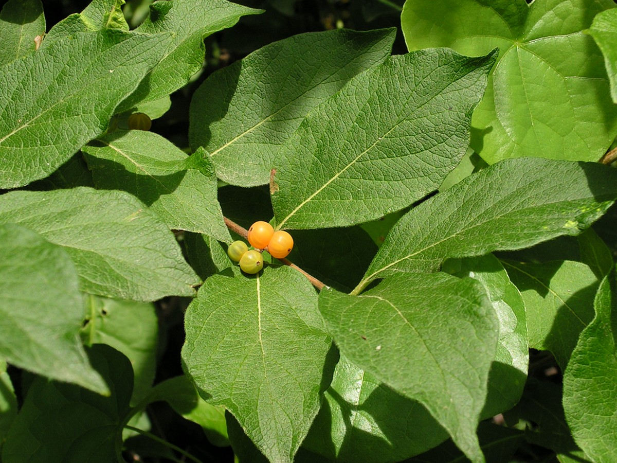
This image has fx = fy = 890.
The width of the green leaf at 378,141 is 31 mm.
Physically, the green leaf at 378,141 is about 63 mm in length.
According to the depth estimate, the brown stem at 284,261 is 216 mm from the camera.
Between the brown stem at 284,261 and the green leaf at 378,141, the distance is 37 mm.
